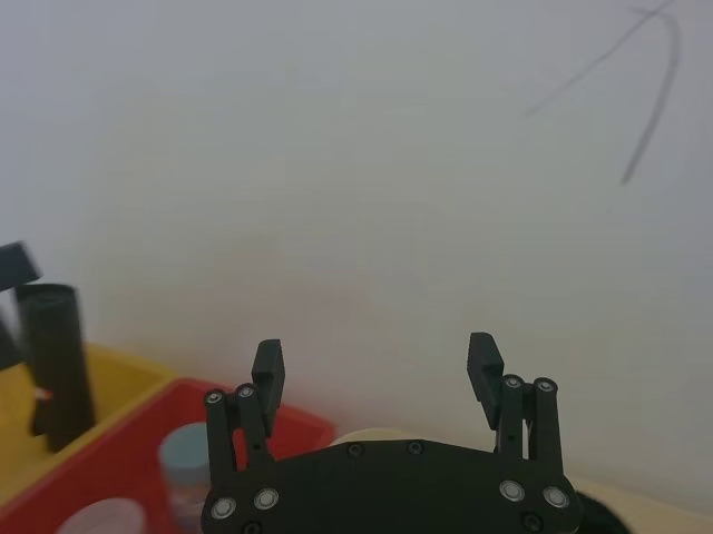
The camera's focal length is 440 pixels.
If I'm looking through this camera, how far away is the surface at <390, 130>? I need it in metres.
The surface at <390, 130> sits about 0.324 m away.

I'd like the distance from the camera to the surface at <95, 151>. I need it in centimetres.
Depth: 45.8 cm.

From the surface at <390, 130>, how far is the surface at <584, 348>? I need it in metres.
Somewhere around 0.216 m.

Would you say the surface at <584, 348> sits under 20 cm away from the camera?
no

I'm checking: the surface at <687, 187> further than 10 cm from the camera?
yes

